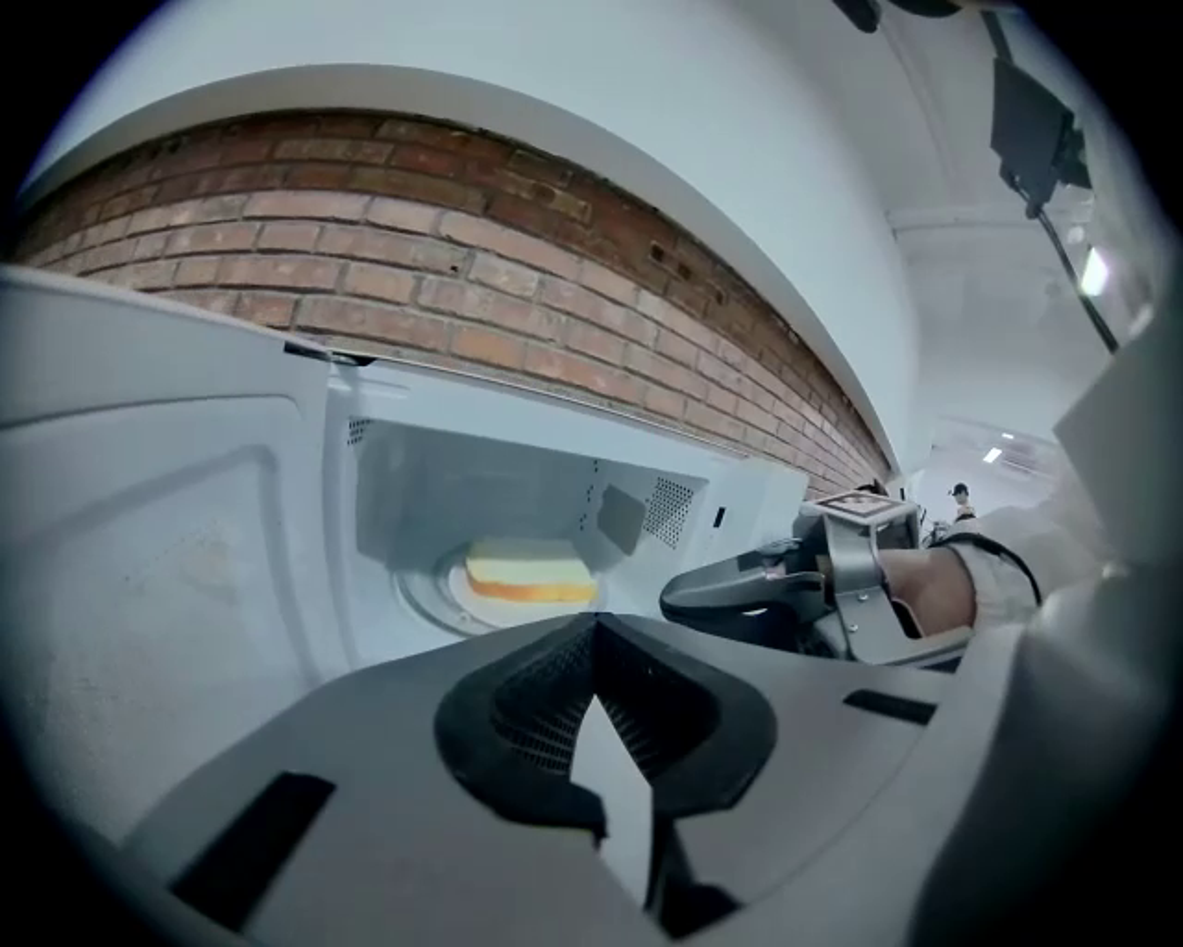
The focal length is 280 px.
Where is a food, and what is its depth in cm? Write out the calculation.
Pixel: (514, 570)
Edges: (466, 570), (588, 570)
Apparent span = 588 - 466 = 122 px
Actual span: about 13.2 cm
Distance from the camera = focal length * actual span / apparent span = 280 * 13.2 / 122 = 30.3 cm
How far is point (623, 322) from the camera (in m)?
0.486
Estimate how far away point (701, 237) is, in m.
0.447
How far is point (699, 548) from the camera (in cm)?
27.4
